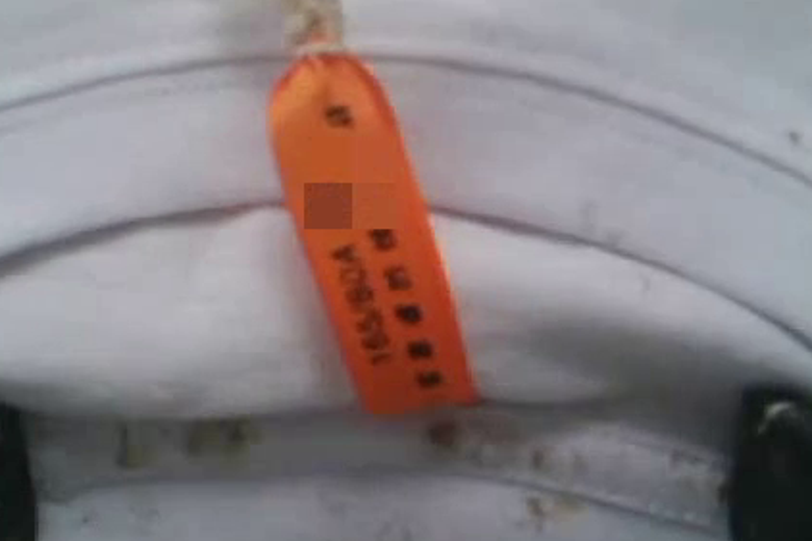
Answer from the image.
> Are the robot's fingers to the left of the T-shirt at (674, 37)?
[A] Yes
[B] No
A
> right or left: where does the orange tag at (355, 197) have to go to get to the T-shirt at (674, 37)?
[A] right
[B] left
A
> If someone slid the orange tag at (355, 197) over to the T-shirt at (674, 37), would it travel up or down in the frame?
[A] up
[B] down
A
